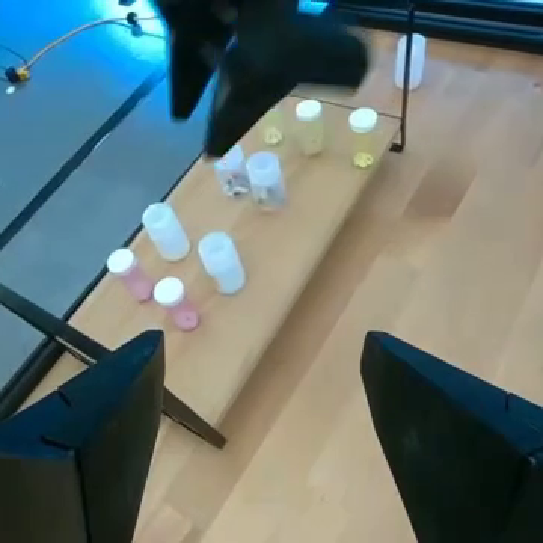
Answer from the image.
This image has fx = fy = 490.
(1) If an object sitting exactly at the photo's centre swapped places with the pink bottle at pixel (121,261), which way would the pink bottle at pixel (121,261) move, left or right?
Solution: right
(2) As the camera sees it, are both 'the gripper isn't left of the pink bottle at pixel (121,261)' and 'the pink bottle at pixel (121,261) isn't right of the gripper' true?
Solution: yes
